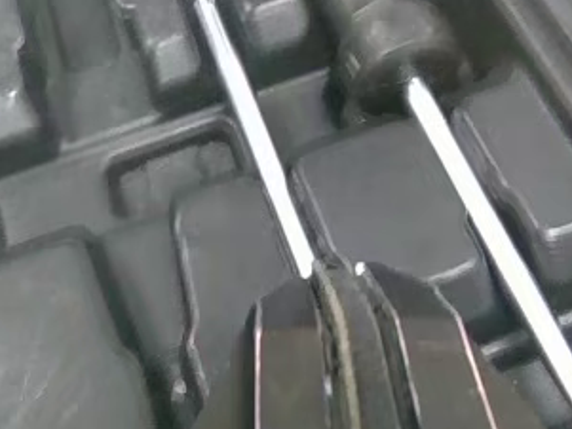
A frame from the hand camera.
[INFO] true distance the point at (339, 422) to the thin steel shaft at (249, 114): 7 cm
[INFO] the thin steel shaft at (249, 114) depth estimate: 13 cm
[INFO] Euclidean distance the point at (293, 55) to the point at (69, 21): 5 cm
[INFO] farther one between the point at (390, 156) and the point at (339, 422): The point at (390, 156)
[INFO] more distant of the point at (69, 21) / the point at (335, 317): The point at (69, 21)
[INFO] measured distance the point at (78, 55) to the point at (325, 99): 5 cm
[INFO] the point at (335, 317) distance from the point at (390, 156): 5 cm
